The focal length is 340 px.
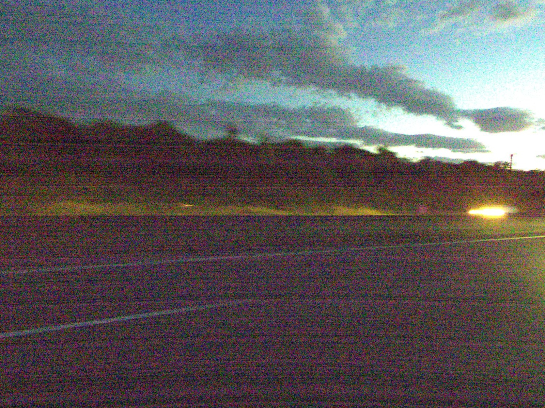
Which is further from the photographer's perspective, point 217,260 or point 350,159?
point 350,159

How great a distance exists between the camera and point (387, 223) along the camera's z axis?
13589mm

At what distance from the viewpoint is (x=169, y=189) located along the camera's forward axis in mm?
32125

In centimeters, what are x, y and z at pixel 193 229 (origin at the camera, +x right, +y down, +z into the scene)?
(-228, 71, 994)

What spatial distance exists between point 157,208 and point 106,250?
19.8 meters

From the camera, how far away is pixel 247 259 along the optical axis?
8.47 m

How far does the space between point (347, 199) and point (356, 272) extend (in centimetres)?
3391

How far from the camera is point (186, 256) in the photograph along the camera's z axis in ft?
28.5

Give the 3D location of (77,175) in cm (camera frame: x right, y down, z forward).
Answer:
(-1675, -231, 2991)

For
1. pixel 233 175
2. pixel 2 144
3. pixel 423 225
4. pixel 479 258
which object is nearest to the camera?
pixel 479 258

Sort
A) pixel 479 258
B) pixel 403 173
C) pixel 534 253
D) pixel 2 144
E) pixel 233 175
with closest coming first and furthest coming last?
pixel 479 258
pixel 534 253
pixel 2 144
pixel 233 175
pixel 403 173

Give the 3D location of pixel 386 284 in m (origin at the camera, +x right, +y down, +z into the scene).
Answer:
(2.10, 1.42, 6.04)

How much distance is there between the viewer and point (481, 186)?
56730mm

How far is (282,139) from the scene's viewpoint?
41927 mm

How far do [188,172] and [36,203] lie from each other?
43.4ft

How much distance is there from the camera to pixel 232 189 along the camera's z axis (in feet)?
116

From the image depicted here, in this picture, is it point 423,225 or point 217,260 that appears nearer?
point 217,260

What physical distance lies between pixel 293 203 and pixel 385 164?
2155 cm

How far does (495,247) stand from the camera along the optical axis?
11678 mm

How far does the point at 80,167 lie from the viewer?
99.3 feet

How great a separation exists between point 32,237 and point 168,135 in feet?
93.9

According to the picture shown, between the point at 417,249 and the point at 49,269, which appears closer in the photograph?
the point at 49,269

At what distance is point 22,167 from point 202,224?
2565 centimetres
